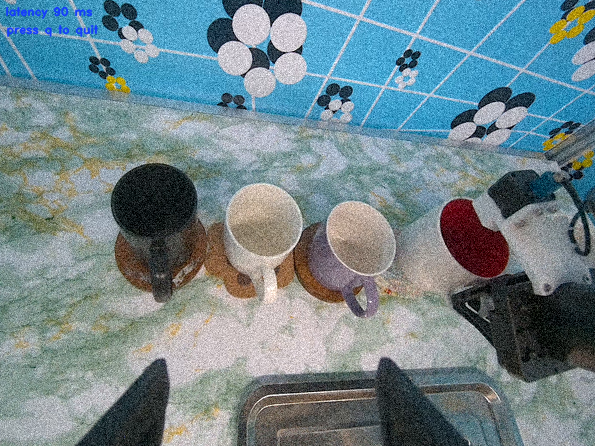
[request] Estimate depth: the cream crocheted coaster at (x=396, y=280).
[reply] 42.4 cm
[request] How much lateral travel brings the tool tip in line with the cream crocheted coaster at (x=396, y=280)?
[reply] 18.9 cm to the right
